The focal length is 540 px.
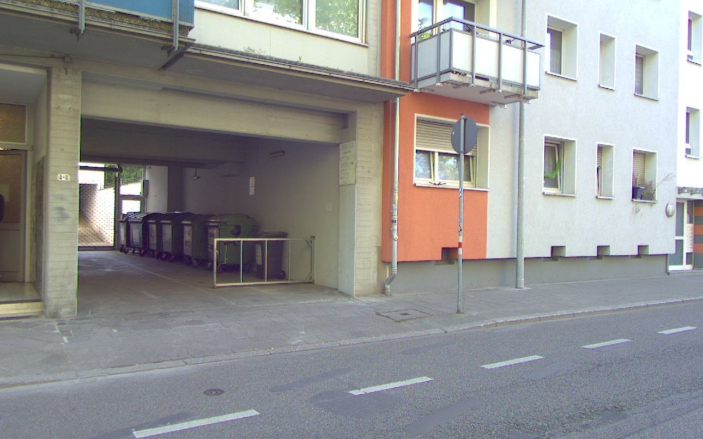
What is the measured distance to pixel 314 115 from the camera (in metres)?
10.3

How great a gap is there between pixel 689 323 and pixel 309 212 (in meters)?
6.89

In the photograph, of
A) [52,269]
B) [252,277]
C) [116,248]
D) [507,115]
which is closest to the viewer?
[52,269]

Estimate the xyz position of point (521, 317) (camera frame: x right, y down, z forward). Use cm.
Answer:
(275, 154, 910)

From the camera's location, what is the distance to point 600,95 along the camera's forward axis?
1458 centimetres

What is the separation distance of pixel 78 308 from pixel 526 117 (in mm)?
10184

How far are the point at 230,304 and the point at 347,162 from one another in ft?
11.4

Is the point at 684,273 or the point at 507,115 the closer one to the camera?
the point at 507,115

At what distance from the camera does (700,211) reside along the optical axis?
18075mm

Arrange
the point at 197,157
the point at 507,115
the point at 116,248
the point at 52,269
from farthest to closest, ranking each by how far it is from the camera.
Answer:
the point at 116,248 > the point at 197,157 > the point at 507,115 > the point at 52,269

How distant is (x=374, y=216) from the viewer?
10407 mm

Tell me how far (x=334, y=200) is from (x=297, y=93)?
94.5 inches

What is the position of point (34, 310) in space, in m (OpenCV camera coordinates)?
(-4.48, 1.23, 7.16)

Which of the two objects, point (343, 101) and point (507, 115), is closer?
point (343, 101)

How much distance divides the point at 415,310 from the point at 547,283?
5015mm

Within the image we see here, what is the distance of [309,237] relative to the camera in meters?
11.5

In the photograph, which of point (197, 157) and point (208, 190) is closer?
point (197, 157)

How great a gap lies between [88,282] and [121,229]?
978cm

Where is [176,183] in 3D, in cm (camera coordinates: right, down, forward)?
(-629, -126, 1874)

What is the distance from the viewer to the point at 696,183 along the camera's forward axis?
1778cm

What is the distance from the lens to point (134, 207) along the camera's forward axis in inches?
859

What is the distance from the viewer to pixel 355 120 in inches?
399

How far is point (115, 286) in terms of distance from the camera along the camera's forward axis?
9.34 m
